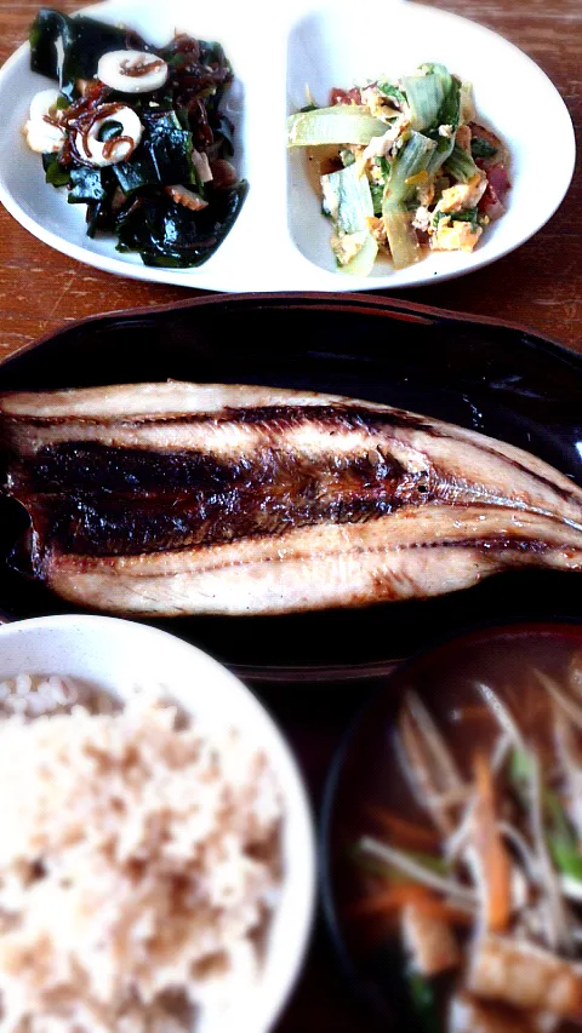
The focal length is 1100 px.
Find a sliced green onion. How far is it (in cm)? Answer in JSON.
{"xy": [334, 126], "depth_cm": 37.2}
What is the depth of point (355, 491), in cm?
31.3
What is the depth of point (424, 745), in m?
0.271
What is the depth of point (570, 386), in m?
0.331
